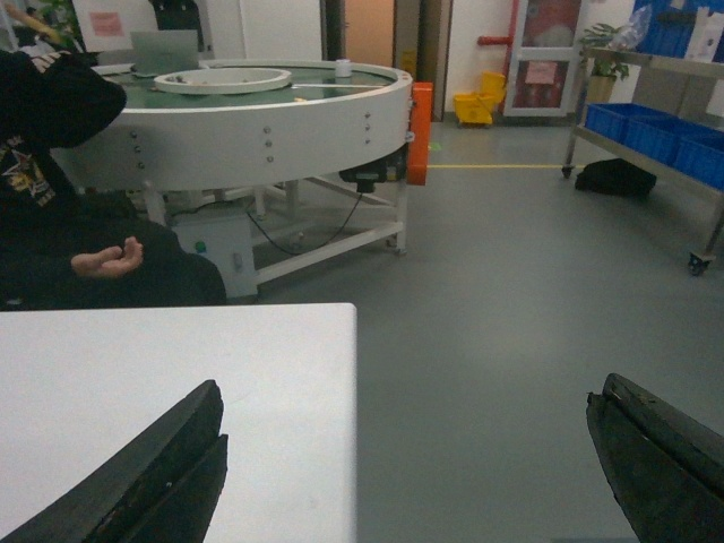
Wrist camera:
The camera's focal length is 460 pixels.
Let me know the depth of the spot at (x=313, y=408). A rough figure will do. Roughly 43 cm.
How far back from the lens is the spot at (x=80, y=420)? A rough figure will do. Roughly 42 cm.
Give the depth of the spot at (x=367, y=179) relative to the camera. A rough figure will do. Roughly 194 cm.
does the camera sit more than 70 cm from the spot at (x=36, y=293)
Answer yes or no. Yes.
